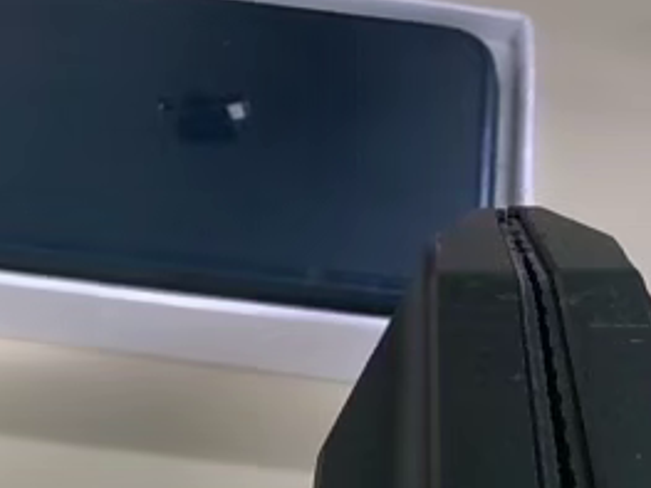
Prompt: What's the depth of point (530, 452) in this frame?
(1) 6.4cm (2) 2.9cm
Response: 1

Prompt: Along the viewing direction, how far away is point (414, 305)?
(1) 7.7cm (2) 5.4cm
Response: 1

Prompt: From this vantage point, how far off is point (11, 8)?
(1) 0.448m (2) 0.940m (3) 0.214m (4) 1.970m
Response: 3

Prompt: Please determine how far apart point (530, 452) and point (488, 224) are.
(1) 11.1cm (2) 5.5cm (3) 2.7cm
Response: 3

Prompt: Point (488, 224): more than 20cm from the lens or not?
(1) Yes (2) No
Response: 2

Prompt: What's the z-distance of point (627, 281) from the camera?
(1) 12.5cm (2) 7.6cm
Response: 2

